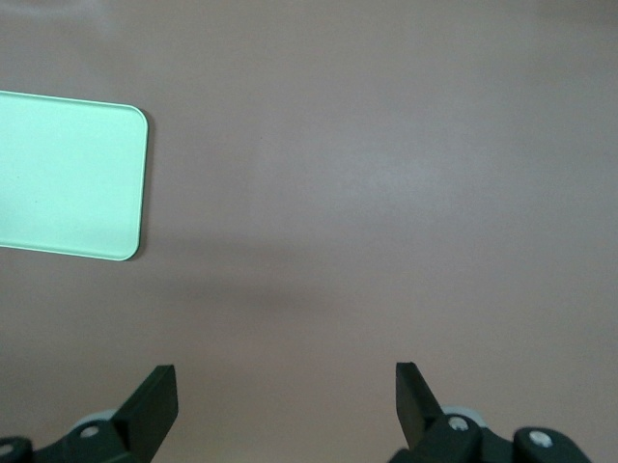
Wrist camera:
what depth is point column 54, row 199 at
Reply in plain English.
The depth is 64.5 centimeters.
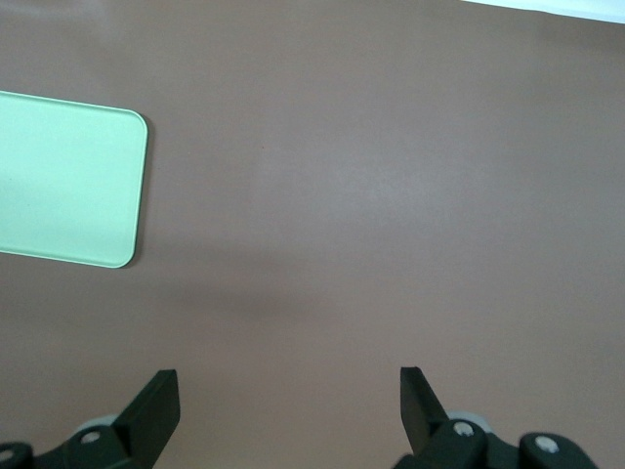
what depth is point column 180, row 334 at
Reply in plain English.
The depth is 65.0 centimeters.
